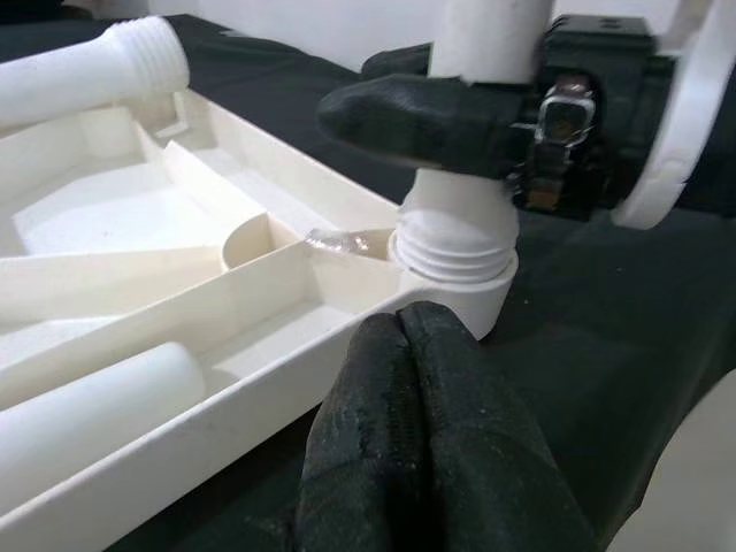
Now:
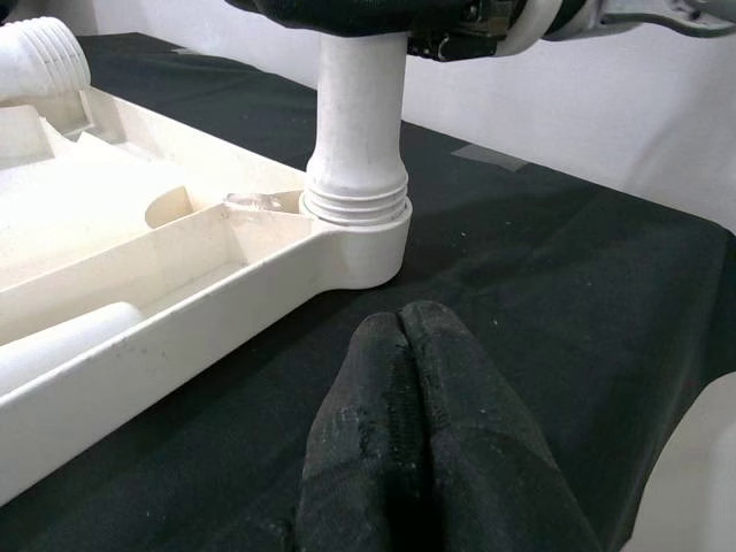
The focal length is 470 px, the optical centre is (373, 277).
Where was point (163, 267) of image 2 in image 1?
[238, 306]
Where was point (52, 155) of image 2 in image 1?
[143, 159]
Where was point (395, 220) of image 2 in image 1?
[496, 278]
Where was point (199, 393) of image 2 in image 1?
[262, 464]
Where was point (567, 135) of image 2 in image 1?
hidden
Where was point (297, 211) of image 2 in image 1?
[386, 256]
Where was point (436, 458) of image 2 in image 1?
on the gripper
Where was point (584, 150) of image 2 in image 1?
hidden
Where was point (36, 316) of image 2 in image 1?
[105, 359]
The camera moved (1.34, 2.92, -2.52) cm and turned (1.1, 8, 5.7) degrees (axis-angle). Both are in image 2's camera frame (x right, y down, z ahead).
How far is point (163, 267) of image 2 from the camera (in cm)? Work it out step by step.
Match in image 1: (238, 306)
Lens distortion: small
Corrected for the turn = (238, 306) rotated by (-1.1, -8, -5.7) degrees = (168, 334)
Parallax in y = 334 - 267 = 67 px
Pixels from centre = 334 - 277 = 57 px
Depth = (focal length · move down - pixels from centre · move ahead) / parallax = (470 · 2.92 - 57 · (-2.52)) / 67 = (1372.4 - (-143.64)) / 67 = 1516.04 / 67 = 22.6 cm
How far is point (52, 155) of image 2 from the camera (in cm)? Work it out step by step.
Match in image 1: (143, 159)
Lens distortion: small
Corrected for the turn = (143, 159) rotated by (-1.1, -8, -5.7) degrees = (45, 188)
Parallax in y = 188 - 155 = 33 px
Pixels from centre = 188 - 277 = -89 px
Depth = (focal length · move down - pixels from centre · move ahead) / parallax = (470 · 2.92 - (-89) · (-2.52)) / 33 = (1372.4 - 224.28) / 33 = 1148.12 / 33 = 34.8 cm
